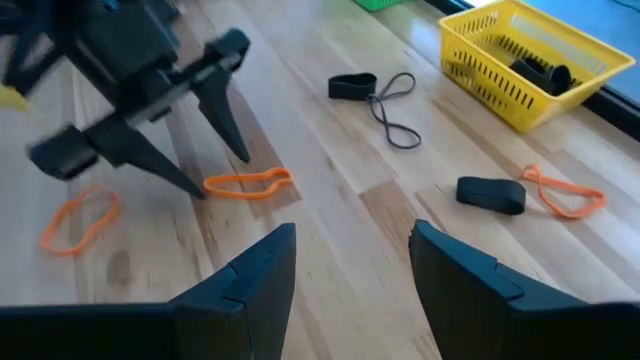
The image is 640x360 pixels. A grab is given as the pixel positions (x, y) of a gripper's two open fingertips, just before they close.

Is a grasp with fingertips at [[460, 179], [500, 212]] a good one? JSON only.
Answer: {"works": false, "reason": "finger_hits_object"}

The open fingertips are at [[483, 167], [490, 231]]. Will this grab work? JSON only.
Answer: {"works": true}

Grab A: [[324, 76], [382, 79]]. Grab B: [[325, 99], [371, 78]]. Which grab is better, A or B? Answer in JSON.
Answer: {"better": "B", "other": "slips"}

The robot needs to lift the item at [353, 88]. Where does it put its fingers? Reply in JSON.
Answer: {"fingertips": [[316, 95], [387, 87]]}

